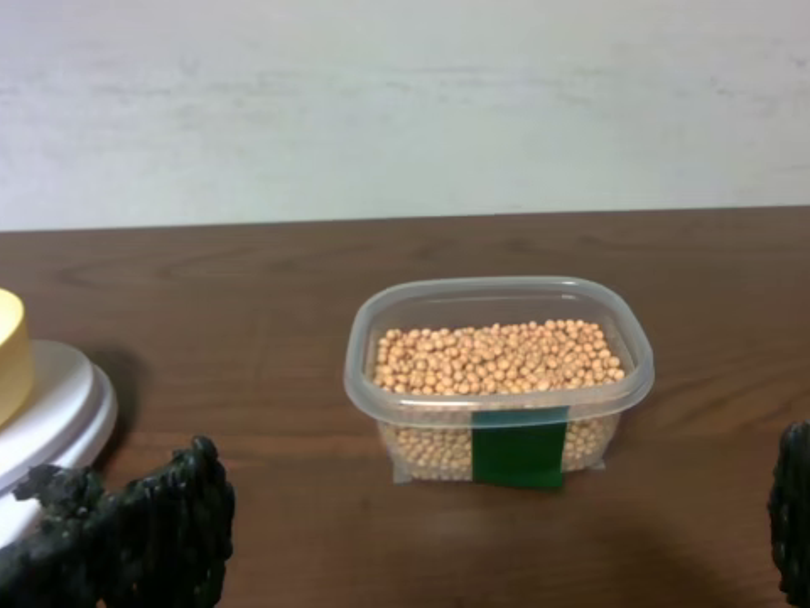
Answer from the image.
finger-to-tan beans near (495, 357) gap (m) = 0.210
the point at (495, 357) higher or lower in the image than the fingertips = higher
